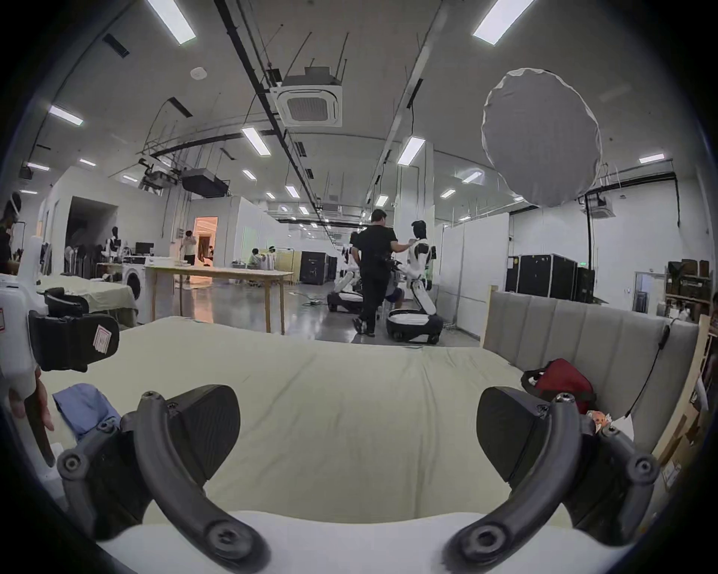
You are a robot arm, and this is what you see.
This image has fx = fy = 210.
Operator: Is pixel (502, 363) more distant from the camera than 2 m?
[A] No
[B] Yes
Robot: A
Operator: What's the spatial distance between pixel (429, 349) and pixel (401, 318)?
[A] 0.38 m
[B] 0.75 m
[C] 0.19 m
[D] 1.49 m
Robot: D
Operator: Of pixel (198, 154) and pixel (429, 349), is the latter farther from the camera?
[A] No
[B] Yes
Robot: A
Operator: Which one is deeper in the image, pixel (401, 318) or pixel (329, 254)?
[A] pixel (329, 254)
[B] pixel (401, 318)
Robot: A
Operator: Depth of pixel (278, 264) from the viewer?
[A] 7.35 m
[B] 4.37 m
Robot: A
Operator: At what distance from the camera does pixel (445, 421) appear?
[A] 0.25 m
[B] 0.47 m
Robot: B
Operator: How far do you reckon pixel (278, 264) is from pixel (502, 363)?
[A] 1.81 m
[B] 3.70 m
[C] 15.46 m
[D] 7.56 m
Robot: D
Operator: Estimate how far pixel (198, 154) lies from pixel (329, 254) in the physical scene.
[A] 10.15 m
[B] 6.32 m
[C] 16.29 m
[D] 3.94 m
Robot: B
